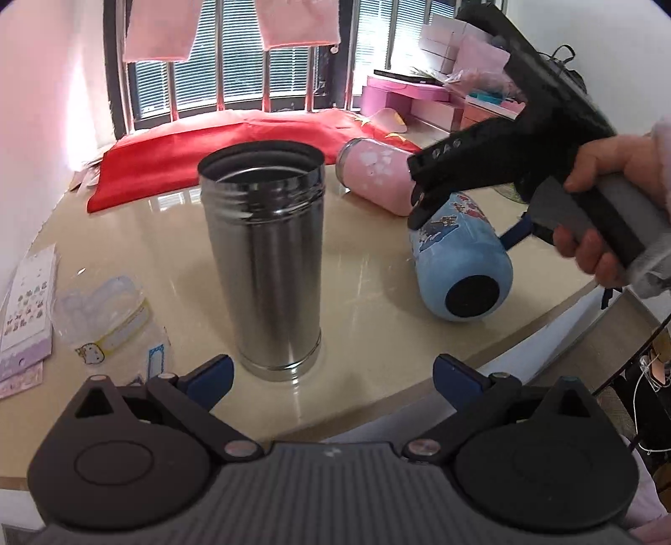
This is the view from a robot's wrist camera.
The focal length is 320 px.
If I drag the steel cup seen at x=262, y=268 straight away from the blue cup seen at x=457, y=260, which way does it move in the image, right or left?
Left
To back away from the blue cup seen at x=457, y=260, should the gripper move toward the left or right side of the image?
Left
